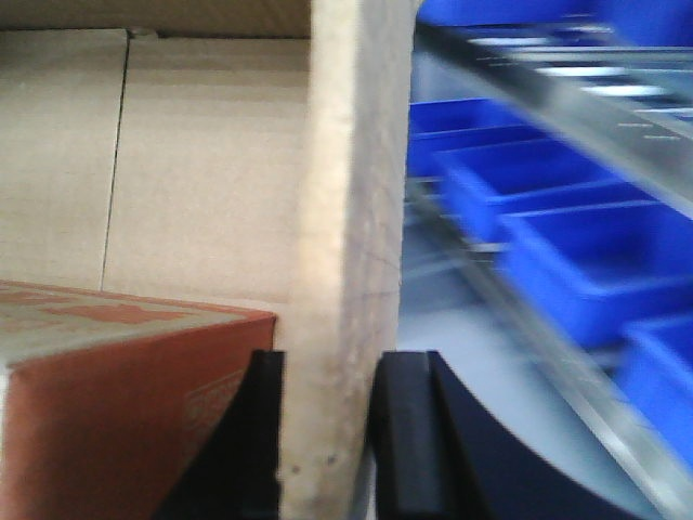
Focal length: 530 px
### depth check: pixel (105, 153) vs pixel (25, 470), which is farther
Pixel (105, 153) is farther.

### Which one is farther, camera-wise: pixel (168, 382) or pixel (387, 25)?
Pixel (168, 382) is the farther one.

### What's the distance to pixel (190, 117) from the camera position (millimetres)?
About 275mm.

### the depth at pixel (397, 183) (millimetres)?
Maybe 147mm.

